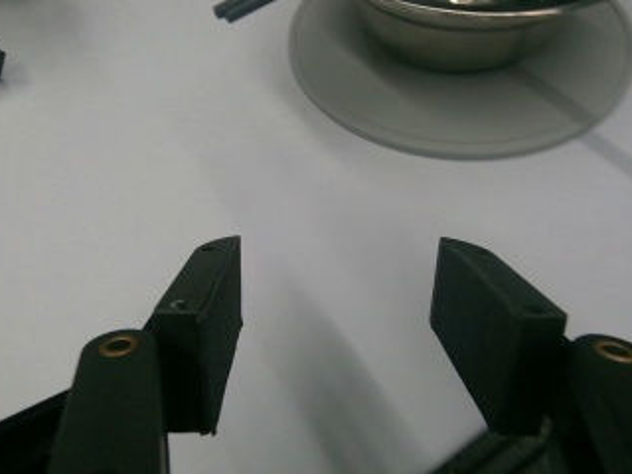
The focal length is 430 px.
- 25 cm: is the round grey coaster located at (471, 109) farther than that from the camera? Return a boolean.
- false
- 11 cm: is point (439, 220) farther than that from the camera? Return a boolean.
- true
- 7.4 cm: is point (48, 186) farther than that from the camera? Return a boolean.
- true
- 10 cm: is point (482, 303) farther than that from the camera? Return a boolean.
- false
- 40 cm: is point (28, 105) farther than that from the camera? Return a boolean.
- false
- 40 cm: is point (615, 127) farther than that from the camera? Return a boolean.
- false
